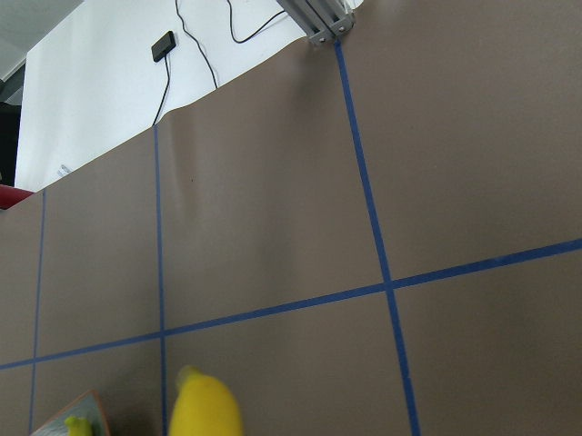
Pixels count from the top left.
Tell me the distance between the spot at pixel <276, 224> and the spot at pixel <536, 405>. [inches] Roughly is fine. 15 inches
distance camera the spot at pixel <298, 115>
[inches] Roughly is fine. 25 inches
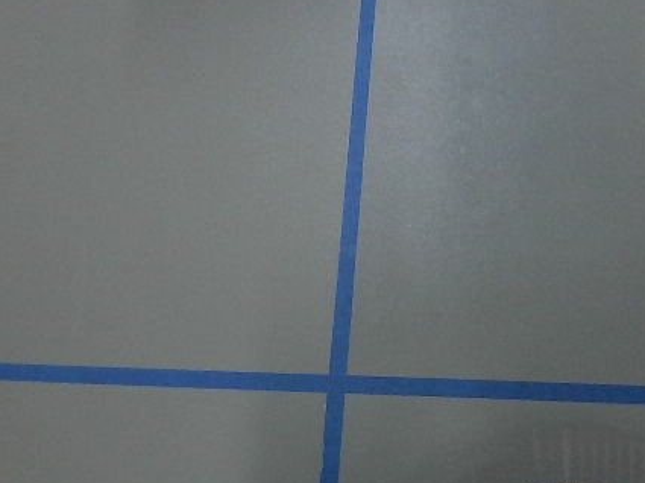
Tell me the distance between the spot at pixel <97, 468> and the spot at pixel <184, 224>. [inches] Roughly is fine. 6 inches
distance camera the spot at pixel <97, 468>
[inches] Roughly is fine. 16 inches
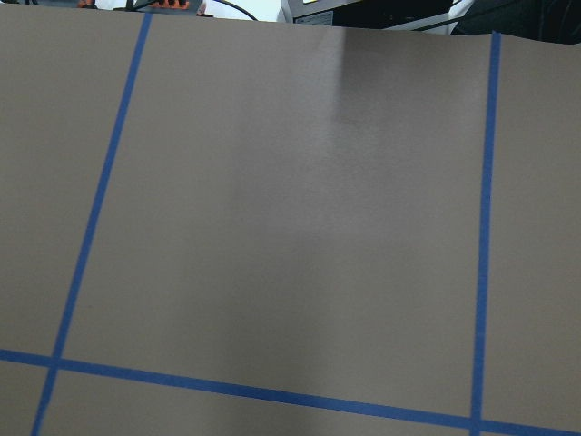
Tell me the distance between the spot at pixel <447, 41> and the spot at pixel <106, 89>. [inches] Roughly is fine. 15 inches
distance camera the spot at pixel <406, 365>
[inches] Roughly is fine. 15 inches
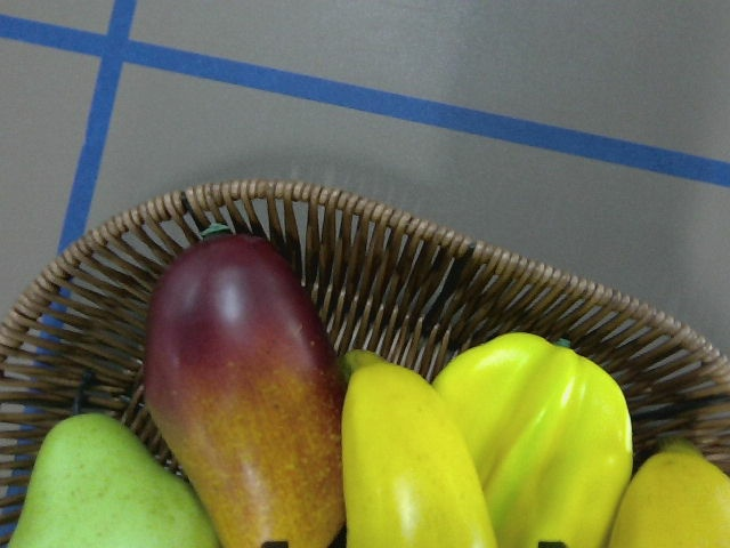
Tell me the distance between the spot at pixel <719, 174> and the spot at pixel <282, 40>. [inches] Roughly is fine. 8 inches
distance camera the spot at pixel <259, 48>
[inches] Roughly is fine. 9 inches
